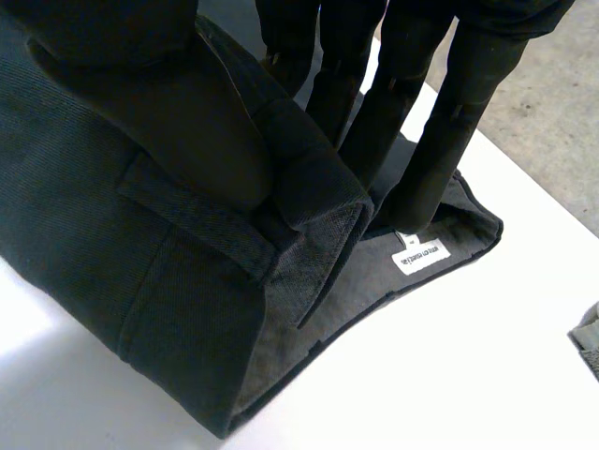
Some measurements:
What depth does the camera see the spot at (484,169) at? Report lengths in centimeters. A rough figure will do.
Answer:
52
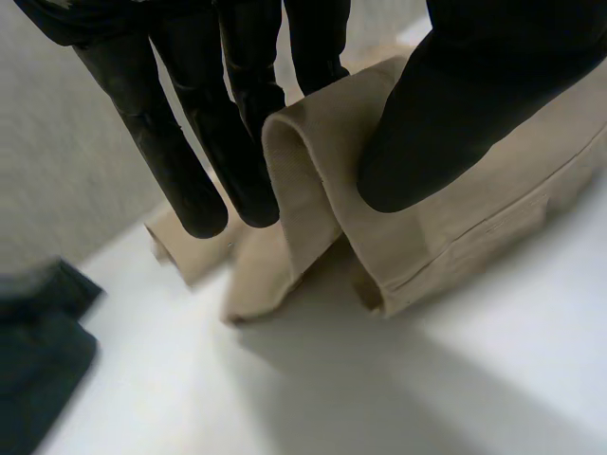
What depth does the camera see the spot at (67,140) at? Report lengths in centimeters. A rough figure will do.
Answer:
59
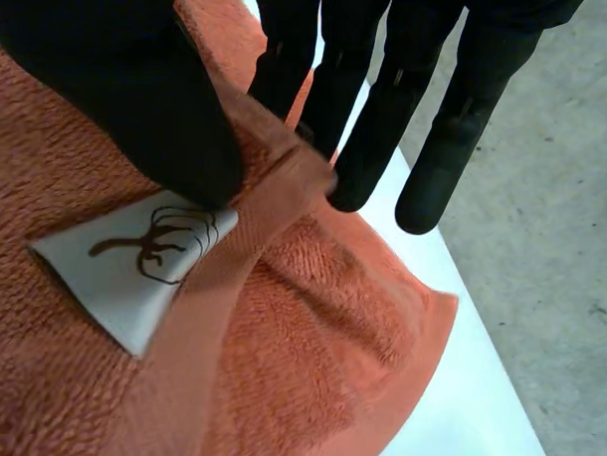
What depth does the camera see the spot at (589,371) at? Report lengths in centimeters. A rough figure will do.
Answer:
40
